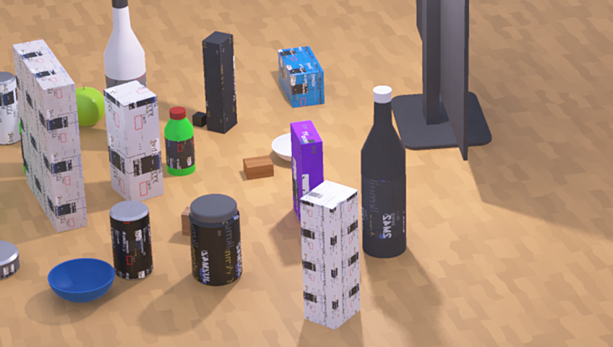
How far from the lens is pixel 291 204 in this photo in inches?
145.17

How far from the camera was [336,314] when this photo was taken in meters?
3.308

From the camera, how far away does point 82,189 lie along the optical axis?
3.603 m

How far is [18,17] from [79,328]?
1.274 m

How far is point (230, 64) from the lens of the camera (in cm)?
389.7

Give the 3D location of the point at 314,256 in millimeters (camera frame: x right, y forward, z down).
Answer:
(13, 3278, 133)

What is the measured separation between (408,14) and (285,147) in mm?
666

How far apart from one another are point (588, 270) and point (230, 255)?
602 millimetres

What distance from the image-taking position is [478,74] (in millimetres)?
4135

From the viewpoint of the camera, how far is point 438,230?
11.781 ft

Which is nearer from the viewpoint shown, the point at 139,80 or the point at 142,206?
the point at 142,206

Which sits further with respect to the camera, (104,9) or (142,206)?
(104,9)

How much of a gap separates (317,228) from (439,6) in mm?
732

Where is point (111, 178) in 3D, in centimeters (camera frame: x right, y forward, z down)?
(-35.4, 374.7, 0.9)

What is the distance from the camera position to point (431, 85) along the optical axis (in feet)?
12.744

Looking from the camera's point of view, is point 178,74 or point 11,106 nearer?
point 11,106

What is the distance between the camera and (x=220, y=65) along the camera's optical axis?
3.865m
